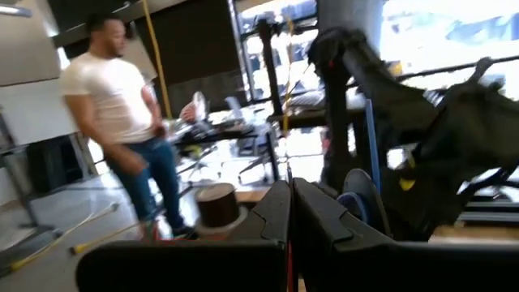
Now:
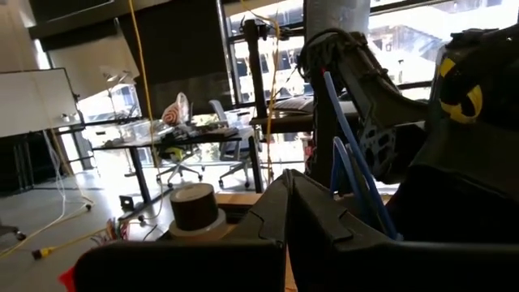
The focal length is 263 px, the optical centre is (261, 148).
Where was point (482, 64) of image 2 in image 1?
moved
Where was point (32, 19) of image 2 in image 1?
[55, 28]
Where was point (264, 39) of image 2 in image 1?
[277, 36]
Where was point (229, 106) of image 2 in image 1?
[245, 103]
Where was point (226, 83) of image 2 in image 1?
[240, 79]
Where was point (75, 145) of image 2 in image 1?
[100, 147]
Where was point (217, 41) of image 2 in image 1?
[230, 39]
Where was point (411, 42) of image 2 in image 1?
[431, 24]
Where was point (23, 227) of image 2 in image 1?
[58, 226]
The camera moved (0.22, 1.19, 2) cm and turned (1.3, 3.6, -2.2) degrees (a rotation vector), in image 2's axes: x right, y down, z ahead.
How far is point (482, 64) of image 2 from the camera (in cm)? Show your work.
Match in image 1: it moved, so can't triangulate
Depth by eye ≈ 14.9 cm
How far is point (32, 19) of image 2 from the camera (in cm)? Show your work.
Match in image 1: (55, 28)
Lens distortion: small
Without the rotation = (55, 28) rotated by (-1.3, -3.6, 2.2) degrees = (34, 21)
Parallax in x = 34 - 32 = 2 px, too small to triangulate
Depth by eye ≈ 354.9 cm
